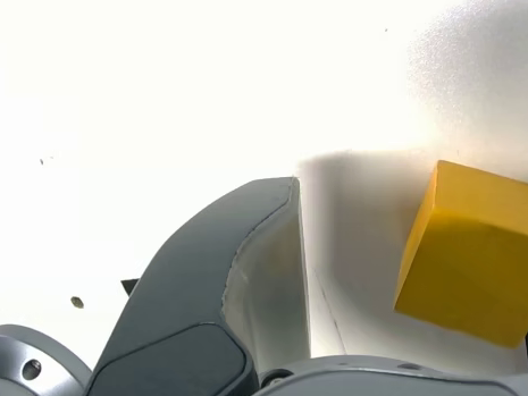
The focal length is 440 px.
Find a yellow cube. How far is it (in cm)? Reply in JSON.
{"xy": [491, 247], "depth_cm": 12.6}
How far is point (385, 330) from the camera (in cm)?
20.1
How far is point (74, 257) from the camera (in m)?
0.241
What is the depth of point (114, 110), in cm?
18.9
